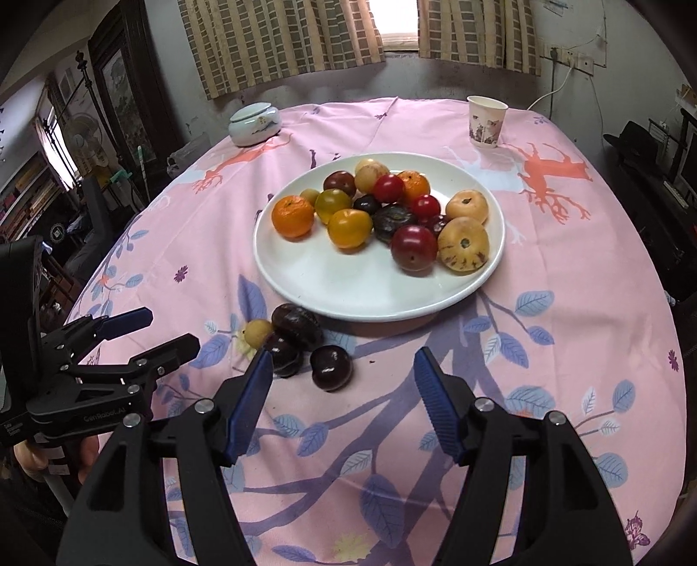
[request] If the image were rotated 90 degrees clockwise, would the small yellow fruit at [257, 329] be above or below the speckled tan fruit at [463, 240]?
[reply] Above.
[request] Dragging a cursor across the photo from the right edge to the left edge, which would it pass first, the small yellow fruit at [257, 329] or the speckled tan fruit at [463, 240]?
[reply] The speckled tan fruit.
